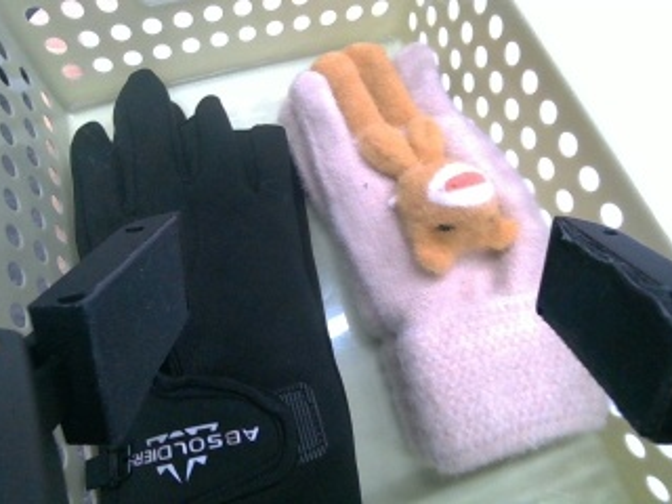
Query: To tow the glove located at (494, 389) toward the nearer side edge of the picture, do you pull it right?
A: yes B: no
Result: A: yes
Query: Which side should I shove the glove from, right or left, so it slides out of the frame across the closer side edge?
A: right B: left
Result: B: left
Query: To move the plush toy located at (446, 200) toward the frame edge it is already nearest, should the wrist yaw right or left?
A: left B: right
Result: A: left
